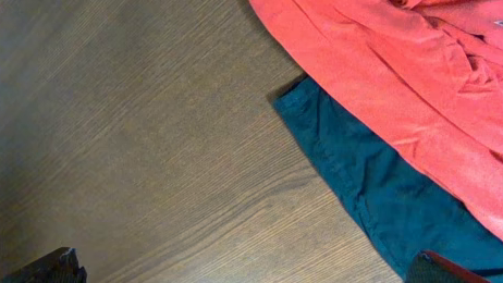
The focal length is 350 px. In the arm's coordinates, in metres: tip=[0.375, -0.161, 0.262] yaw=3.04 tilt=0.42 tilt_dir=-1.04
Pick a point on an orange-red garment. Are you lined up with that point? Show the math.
Orange-red garment: at (434, 29)
Where the gripper would land: (314, 151)
Error right in the image ≈ 0.093 m
Error up in the image ≈ 0.103 m
Image right, in the arm's axes = (cos(yaw), sin(yaw)) = (cos(3.04), sin(3.04)) = (-0.995, 0.101)
Image up, in the arm's axes = (-sin(yaw), cos(yaw)) = (-0.101, -0.995)
Move = error right × image right + error up × image up = 0.093 × (-0.995, 0.101) + 0.103 × (-0.101, -0.995) = (-0.103, -0.093) m
Target = tip + move = (0.375, -0.161) + (-0.103, -0.093) = (0.272, -0.254) m
Distance to move = √((-0.103)² + (-0.093)²) = 0.139 m
Lined up (within 0.02 m)? 0.139 ≥ 0.02, so no
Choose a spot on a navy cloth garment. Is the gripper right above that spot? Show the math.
Navy cloth garment: at (411, 216)
Where the gripper would land: (314, 151)
Error right in the image ≈ 0.087 m
Error up in the image ≈ -0.055 m
Image right, in the arm's axes = (cos(yaw), sin(yaw)) = (cos(3.04), sin(3.04)) = (-0.995, 0.101)
Image up, in the arm's axes = (-sin(yaw), cos(yaw)) = (-0.101, -0.995)
Move = error right × image right + error up × image up = 0.087 × (-0.995, 0.101) + (-0.055) × (-0.101, -0.995) = (-0.081, 0.064) m
Target = tip + move = (0.375, -0.161) + (-0.081, 0.064) = (0.294, -0.097) m
Distance to move = √((-0.081)² + 0.064²) = 0.103 m
Lined up (within 0.02 m)? 0.103 ≥ 0.02, so no
